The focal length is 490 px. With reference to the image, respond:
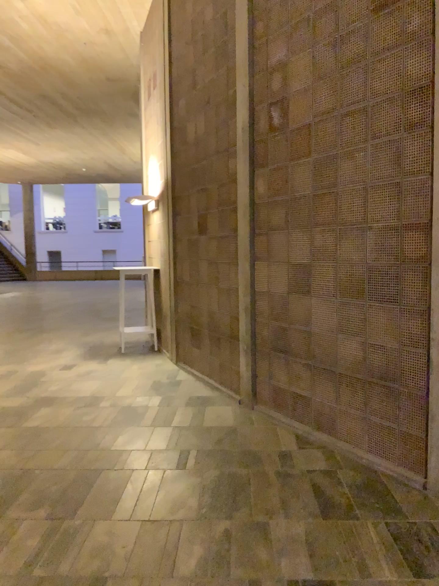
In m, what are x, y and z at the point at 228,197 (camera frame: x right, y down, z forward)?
(0.09, -0.83, 4.50)

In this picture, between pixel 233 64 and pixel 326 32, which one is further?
pixel 233 64

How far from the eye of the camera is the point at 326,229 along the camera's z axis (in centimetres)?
343

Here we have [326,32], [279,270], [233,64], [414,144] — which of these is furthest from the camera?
[233,64]

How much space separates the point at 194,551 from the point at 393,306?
70.0 inches

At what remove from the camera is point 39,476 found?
307 cm

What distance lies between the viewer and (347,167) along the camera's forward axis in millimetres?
3230

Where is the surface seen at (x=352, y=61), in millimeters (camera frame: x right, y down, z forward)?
(861, -1447, 3141)

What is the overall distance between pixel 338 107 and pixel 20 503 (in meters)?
3.13

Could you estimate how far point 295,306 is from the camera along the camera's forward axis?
12.3 feet

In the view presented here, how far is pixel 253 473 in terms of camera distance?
3057mm

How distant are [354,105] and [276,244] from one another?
3.95 feet

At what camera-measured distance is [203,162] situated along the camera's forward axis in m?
4.81

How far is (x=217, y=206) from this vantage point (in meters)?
4.68

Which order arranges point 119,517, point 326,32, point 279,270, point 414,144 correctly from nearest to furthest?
point 119,517, point 414,144, point 326,32, point 279,270

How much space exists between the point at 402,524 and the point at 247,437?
1375 millimetres

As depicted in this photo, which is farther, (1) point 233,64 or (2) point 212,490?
(1) point 233,64

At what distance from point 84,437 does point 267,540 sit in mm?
1821

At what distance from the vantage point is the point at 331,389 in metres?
3.48

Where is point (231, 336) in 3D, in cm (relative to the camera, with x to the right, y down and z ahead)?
(12, 47, 460)

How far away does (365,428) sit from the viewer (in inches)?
127

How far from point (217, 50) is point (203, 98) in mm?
431

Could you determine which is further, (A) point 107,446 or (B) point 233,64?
(B) point 233,64
